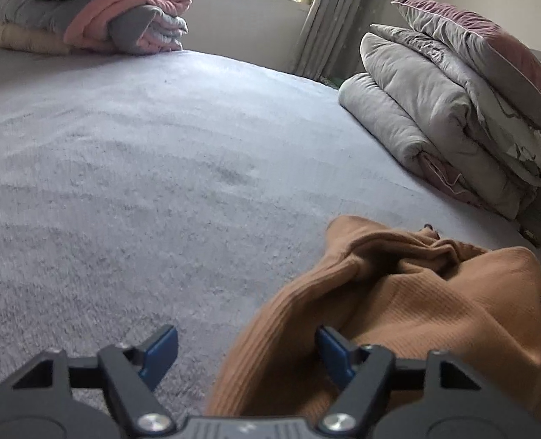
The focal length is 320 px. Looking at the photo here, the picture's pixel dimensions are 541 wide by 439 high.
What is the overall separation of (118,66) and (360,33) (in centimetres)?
188.4

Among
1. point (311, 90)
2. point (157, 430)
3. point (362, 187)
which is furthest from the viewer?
point (311, 90)

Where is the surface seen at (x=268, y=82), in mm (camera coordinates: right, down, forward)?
(-2, -458, 991)

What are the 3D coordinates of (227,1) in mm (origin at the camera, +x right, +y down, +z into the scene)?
(-275, -1597, 1893)

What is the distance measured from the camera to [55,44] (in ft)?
2.39

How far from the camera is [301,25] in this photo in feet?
6.58

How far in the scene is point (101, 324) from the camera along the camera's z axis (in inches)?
6.60

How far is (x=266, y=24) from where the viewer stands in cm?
199.8

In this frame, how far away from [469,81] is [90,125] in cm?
71.4

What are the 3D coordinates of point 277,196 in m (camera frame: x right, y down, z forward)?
(0.008, -0.027, 0.370)

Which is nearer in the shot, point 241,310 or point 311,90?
point 241,310

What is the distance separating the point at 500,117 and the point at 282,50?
6.268 feet

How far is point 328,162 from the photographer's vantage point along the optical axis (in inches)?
20.53

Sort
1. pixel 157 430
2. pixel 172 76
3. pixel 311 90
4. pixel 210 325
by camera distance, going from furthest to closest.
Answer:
pixel 311 90, pixel 172 76, pixel 210 325, pixel 157 430

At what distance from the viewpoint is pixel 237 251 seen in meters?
0.27

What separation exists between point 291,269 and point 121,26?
96.1 centimetres

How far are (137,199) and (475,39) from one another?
26.28 inches

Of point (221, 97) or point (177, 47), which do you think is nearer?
point (221, 97)

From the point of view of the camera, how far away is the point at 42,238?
0.20 metres

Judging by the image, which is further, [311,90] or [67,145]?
[311,90]

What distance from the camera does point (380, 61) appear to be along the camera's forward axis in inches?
32.54

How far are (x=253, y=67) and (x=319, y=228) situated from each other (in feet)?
3.60

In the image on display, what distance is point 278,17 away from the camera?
6.468 feet
